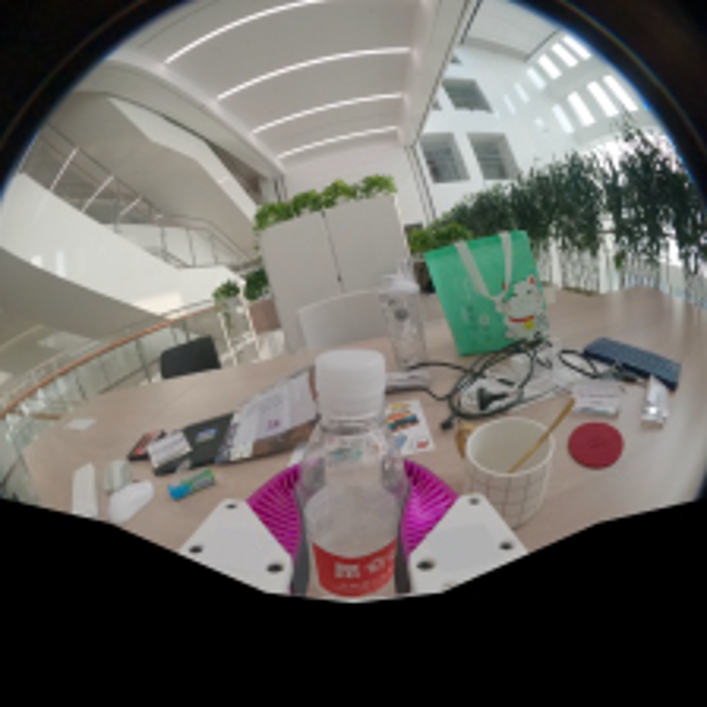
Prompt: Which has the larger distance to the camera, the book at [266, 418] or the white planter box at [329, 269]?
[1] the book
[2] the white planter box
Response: 2

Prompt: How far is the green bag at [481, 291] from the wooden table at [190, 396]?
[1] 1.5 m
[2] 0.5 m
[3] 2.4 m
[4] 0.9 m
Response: 4

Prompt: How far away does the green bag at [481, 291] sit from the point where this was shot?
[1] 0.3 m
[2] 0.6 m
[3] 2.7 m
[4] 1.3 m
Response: 2

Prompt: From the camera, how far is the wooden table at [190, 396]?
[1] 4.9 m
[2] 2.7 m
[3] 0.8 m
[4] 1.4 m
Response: 3

